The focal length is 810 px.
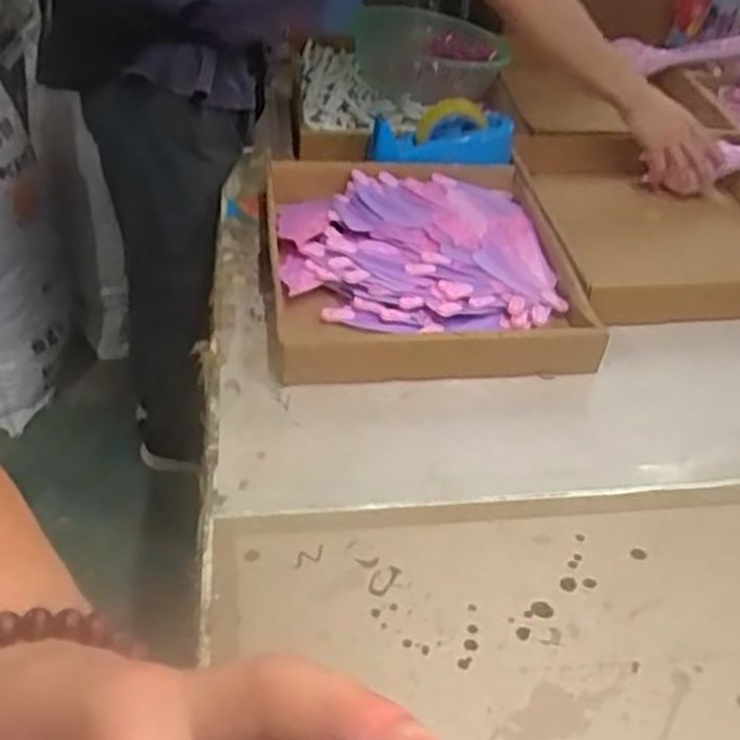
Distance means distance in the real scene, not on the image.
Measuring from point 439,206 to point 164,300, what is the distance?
1.793 ft

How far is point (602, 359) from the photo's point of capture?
0.895 meters

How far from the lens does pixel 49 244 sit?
183.7cm

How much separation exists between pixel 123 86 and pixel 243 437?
53.6cm

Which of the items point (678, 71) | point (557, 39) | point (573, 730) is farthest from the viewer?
point (678, 71)

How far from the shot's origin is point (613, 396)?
2.822 feet

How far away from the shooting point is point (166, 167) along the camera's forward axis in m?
1.112

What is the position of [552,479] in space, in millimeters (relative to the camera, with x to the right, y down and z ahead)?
(171, 102, 755)

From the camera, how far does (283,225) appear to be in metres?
1.065

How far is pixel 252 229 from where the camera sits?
3.580 ft

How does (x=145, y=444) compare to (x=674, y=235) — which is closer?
(x=674, y=235)

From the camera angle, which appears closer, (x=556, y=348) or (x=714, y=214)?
(x=556, y=348)

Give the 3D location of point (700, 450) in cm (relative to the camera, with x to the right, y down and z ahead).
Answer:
(33.3, 8.1, 80.7)

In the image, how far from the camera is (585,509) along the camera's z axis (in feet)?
2.411

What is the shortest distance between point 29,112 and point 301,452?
1369 mm

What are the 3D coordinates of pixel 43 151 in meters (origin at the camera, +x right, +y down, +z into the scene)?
(-0.718, -0.481, 1.806)

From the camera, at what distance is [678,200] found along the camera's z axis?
122.5cm

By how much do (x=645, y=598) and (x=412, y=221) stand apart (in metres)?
0.536

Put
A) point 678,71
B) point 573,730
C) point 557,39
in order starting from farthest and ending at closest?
1. point 678,71
2. point 557,39
3. point 573,730

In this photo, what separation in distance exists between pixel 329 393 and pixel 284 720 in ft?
2.201

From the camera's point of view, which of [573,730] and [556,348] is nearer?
[573,730]

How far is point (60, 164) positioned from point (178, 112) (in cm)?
88.3

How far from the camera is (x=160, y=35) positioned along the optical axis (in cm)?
102.5
